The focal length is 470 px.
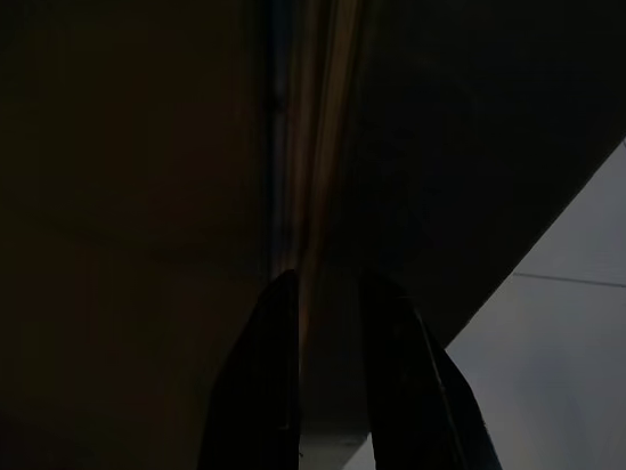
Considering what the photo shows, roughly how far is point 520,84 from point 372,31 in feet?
0.085

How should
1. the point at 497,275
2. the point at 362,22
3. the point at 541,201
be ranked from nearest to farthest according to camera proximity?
1. the point at 362,22
2. the point at 541,201
3. the point at 497,275

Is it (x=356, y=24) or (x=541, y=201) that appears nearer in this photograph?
(x=356, y=24)

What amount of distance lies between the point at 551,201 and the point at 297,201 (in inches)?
2.02

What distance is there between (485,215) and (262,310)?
5.0cm

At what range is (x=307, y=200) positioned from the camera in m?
0.096

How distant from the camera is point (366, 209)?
97 mm

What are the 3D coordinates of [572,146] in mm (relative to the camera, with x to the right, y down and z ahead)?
(47, -16, 85)

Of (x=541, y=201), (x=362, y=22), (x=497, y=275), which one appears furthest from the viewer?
(x=497, y=275)

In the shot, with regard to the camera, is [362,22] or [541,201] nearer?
[362,22]

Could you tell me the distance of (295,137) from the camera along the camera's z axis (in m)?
0.084

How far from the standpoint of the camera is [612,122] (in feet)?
0.277

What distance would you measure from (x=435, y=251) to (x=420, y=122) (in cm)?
3.7

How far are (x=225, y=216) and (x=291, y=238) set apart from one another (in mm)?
16

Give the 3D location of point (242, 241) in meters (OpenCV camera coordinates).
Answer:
(-0.016, 0.001, 0.106)

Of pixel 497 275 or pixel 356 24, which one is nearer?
pixel 356 24

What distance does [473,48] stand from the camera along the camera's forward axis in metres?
0.070

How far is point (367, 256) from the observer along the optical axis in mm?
108

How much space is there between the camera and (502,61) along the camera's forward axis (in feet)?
0.235

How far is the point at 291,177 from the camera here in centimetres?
9.1

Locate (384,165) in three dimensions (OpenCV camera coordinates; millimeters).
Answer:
(14, -13, 88)

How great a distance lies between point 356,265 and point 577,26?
0.206ft

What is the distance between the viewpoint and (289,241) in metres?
0.105
